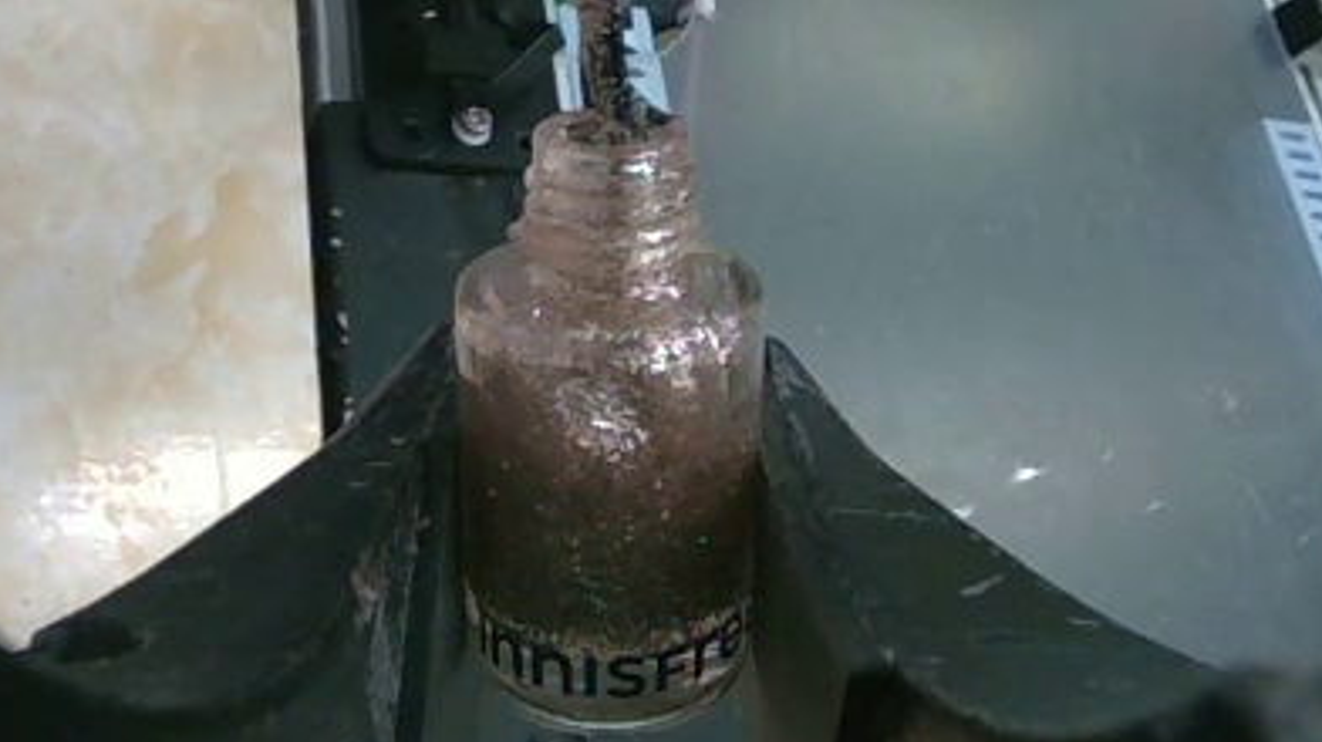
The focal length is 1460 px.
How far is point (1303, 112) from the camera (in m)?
0.73
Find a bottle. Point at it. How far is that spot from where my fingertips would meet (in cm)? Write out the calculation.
Where the fingertips would meet: pixel (603, 376), depth ≈ 14.9 cm
Bottle: pixel (608, 473), depth ≈ 10.5 cm
Ahead = object depth - fingertip depth = 10.5 - 14.9 = -4.4 cm
Right of the fingertips ≈ 0.0 cm
Down from the fingertips ≈ 0.1 cm
Distance = √(ahead² + right² + down²) = √((-4.4)² + 0.0² + 0.1²) = 4.4 cm
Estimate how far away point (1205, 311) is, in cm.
61.8
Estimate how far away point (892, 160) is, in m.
0.57
